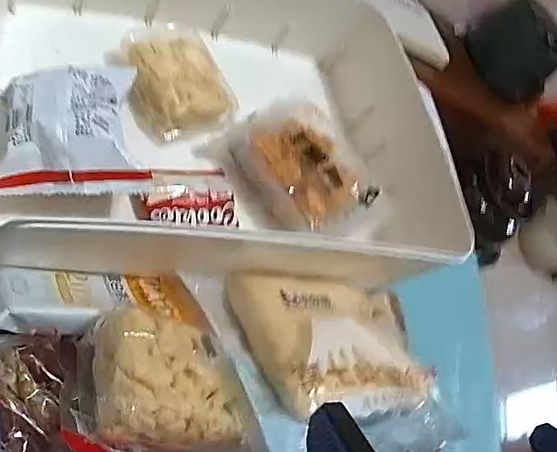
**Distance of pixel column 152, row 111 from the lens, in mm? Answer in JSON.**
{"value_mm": 338}

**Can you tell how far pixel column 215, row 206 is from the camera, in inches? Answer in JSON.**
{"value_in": 12.9}

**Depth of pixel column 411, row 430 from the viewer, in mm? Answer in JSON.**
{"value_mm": 284}

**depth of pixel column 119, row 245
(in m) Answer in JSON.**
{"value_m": 0.223}

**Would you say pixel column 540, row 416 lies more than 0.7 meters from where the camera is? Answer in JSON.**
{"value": true}

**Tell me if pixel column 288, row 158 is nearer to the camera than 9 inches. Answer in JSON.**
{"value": false}

